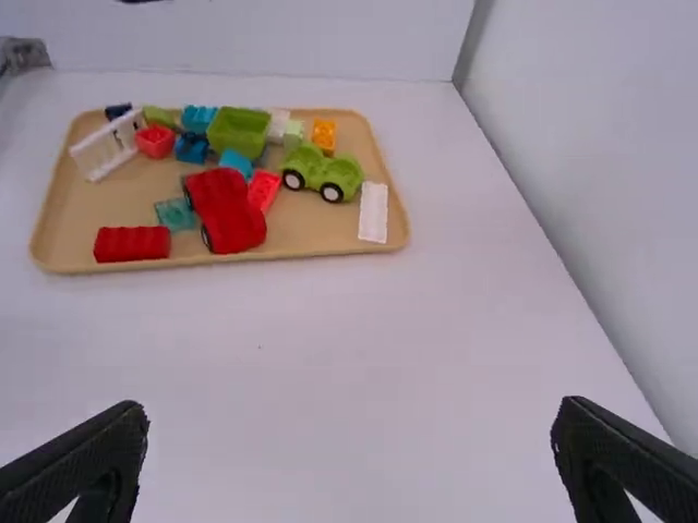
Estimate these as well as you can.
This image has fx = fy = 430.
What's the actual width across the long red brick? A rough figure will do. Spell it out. Three centimetres
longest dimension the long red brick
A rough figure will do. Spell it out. Seven centimetres
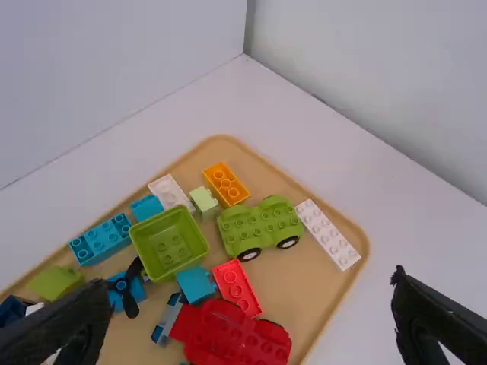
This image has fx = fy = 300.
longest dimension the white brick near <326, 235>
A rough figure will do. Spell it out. Ten centimetres
